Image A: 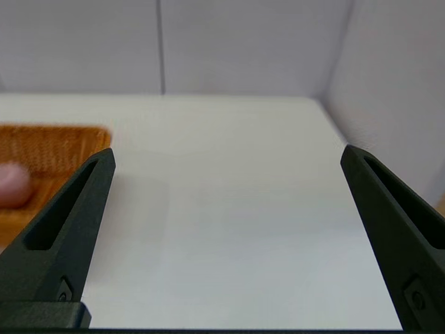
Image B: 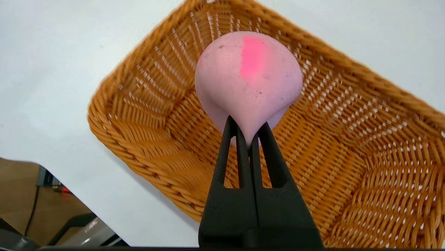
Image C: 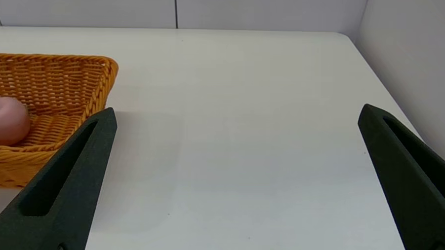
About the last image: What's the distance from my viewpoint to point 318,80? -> 516 millimetres or so.
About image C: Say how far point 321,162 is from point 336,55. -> Around 296 millimetres, point to point.
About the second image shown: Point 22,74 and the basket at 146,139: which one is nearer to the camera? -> That's the basket at 146,139.
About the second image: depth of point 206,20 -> The depth is 257 millimetres.
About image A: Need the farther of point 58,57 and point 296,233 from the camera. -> Point 58,57 lies farther out.
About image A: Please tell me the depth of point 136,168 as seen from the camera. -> Depth: 465 millimetres.
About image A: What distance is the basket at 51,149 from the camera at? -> The basket at 51,149 sits about 412 millimetres away.
